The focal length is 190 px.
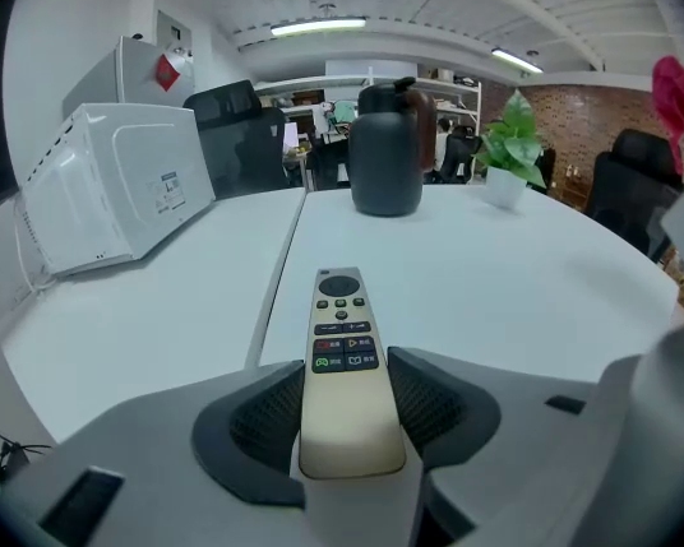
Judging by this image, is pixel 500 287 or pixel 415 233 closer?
pixel 500 287

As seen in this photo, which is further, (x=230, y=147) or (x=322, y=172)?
(x=322, y=172)

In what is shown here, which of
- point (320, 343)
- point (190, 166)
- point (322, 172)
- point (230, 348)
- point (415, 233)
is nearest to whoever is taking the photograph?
point (320, 343)

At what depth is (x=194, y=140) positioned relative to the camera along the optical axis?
0.313 meters

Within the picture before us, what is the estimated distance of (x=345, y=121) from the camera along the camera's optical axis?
116.3 cm

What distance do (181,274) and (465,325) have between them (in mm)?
311

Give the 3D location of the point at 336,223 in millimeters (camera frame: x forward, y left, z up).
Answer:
(307, 10, 82)

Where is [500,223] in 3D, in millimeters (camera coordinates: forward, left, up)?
(280, -287, 85)

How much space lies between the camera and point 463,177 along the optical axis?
1.990 meters

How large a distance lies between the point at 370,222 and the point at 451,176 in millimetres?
2436

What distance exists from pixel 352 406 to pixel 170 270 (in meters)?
0.277

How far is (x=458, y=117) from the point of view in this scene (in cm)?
247.6

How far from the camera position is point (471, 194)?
41.6 cm

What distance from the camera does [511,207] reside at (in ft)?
1.100

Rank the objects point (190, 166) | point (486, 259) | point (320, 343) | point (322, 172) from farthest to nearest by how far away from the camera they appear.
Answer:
point (322, 172) → point (190, 166) → point (486, 259) → point (320, 343)

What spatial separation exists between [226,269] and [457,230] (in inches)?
12.90

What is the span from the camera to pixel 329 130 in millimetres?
1218

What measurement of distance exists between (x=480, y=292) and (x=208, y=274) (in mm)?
294

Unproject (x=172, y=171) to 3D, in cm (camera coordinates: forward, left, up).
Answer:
(26.4, 32.4, 18.7)

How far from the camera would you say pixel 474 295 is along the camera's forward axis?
0.164 metres

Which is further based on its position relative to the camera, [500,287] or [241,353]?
[500,287]

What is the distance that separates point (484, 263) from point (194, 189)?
1.785 feet

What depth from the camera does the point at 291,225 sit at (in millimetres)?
295
